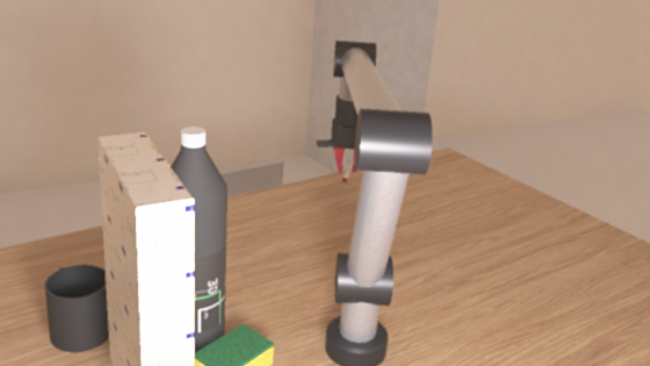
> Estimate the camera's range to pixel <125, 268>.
~70.4 cm.
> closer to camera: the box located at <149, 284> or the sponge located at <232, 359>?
The box.
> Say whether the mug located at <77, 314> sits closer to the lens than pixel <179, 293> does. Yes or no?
No.
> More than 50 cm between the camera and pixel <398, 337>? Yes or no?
Yes.
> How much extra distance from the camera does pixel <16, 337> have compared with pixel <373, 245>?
~12.1 cm.
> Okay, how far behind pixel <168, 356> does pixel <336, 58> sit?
~45.0 cm.
